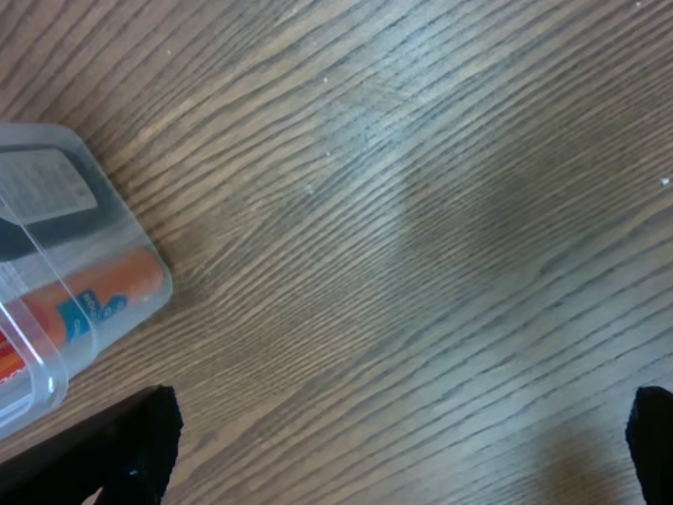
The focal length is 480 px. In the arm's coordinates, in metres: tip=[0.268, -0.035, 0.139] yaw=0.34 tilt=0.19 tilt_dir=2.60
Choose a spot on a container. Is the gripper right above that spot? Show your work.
Container: at (53, 278)
Where the gripper would land: (435, 227)
Error right in the picture ≈ -0.160 m
Error up in the picture ≈ -0.011 m
Picture right, in the arm's axes = (cos(yaw), sin(yaw)) = (cos(0.34), sin(0.34)) = (0.943, 0.333)
Picture up, in the arm's axes = (-sin(yaw), cos(yaw)) = (-0.333, 0.943)
Move = error right · picture right + error up · picture up = -0.160 · (0.943, 0.333) + (-0.011) · (-0.333, 0.943) = (-0.147, -0.064) m
New position = tip + move = (0.268, -0.035) + (-0.147, -0.064) = (0.121, -0.099) m
Length of the move = √((-0.147)² + (-0.064)²) = 0.160 m
Lined up (within 0.02 m)? 0.160 ≥ 0.02, so no
